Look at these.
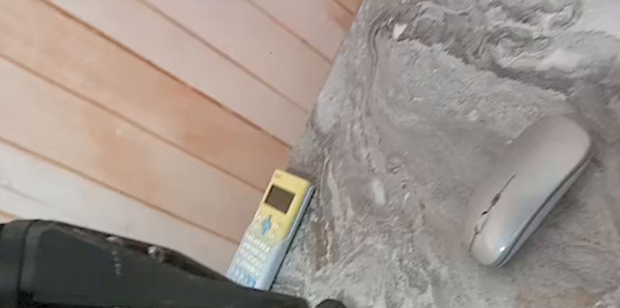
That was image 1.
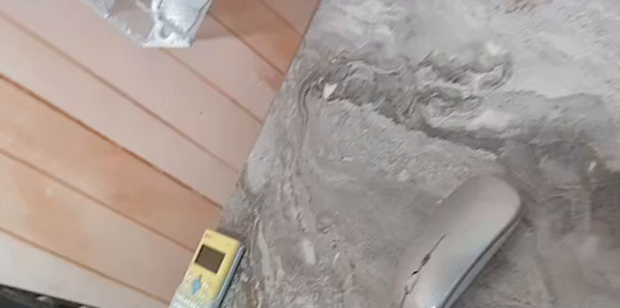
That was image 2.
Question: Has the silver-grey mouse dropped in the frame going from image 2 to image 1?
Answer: no

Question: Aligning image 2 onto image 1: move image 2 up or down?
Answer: up

